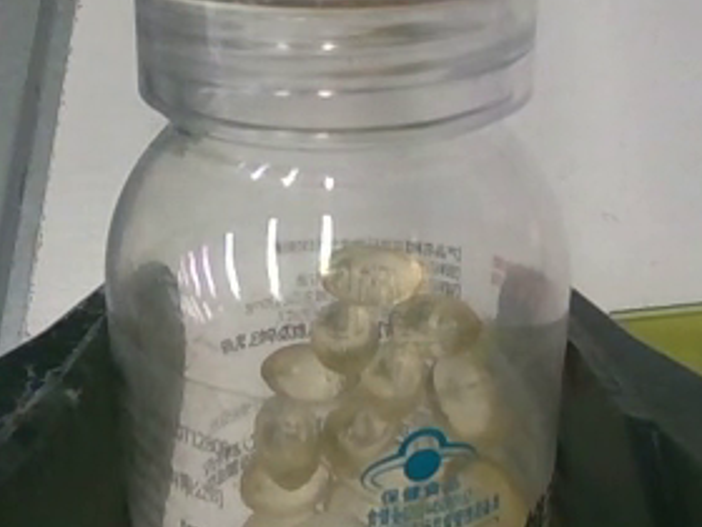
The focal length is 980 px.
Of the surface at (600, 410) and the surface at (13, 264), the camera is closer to the surface at (600, 410).
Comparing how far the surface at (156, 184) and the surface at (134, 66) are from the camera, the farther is the surface at (134, 66).
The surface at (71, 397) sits ten centimetres from the camera.
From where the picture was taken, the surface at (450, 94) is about eight centimetres away.
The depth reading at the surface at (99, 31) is forty-three centimetres.
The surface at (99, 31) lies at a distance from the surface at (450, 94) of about thirty-seven centimetres.
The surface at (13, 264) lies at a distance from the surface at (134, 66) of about ten centimetres.
